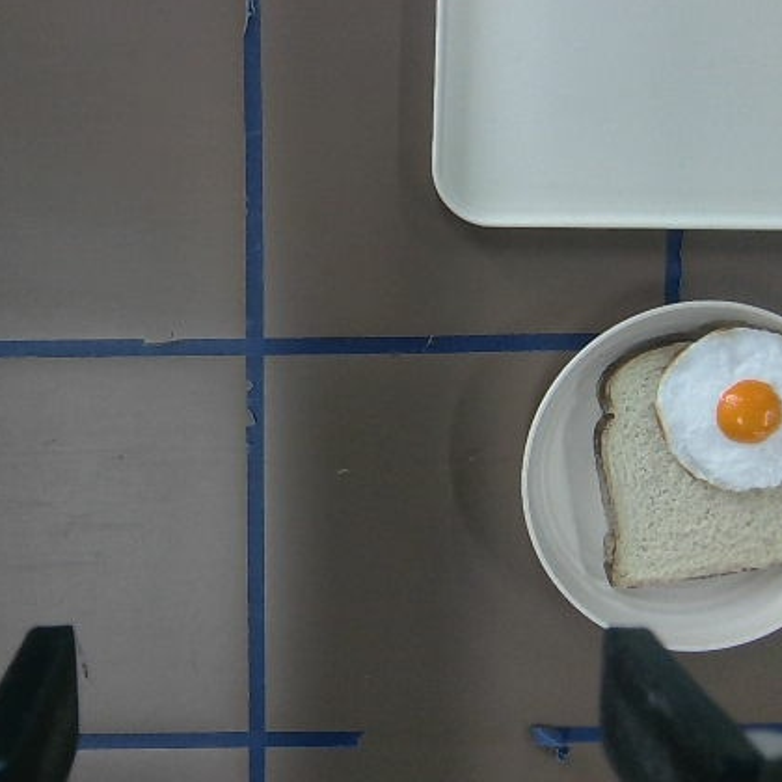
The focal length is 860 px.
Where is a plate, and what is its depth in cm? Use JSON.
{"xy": [697, 615], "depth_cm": 49.6}
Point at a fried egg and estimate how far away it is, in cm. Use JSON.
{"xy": [741, 401], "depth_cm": 47.0}
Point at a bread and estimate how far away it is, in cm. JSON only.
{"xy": [676, 529], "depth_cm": 48.7}
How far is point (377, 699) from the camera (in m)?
0.514
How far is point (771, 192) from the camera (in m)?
0.487
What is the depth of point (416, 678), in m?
0.514
